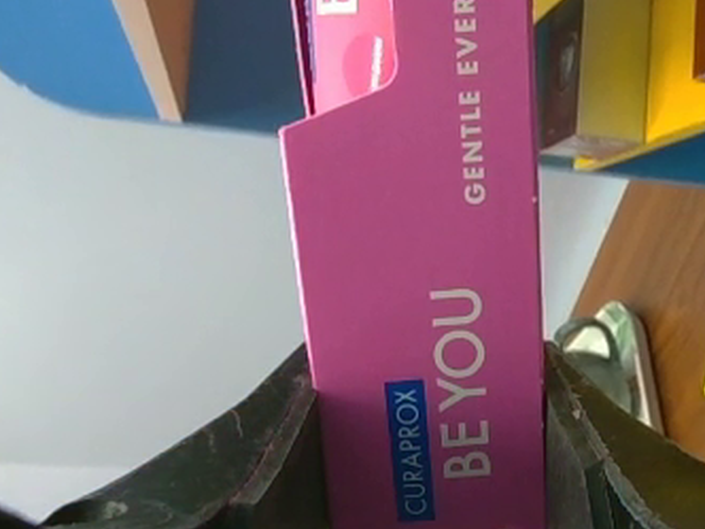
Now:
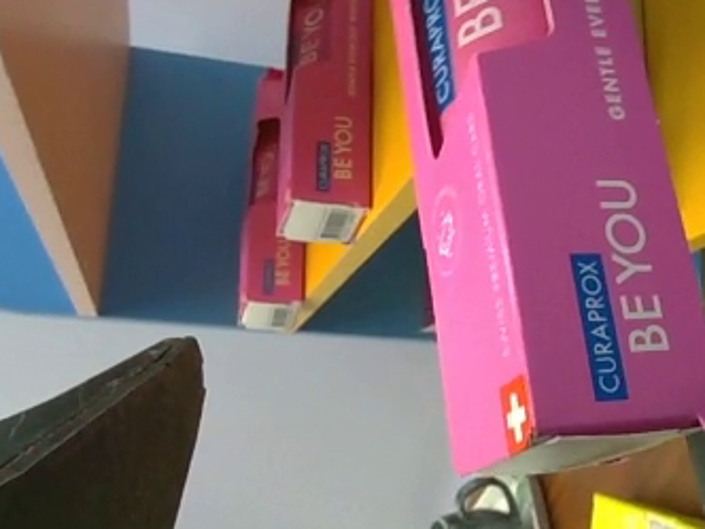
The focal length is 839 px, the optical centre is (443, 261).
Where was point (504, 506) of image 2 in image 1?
[602, 349]
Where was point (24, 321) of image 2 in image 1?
[105, 133]
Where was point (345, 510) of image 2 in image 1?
hidden
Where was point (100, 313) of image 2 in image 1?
[185, 119]
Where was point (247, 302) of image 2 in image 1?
hidden
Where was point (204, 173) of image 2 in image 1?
out of view
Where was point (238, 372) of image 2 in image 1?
hidden
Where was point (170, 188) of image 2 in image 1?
out of view
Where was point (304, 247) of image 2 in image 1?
hidden
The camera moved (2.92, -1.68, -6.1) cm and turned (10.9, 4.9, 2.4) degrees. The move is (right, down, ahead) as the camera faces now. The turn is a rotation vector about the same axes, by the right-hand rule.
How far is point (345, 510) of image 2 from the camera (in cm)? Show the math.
In image 1: hidden, so can't triangulate
Depth ≈ 99.2 cm
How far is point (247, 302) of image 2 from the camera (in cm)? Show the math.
In image 1: hidden, so can't triangulate
Depth ≈ 46.4 cm
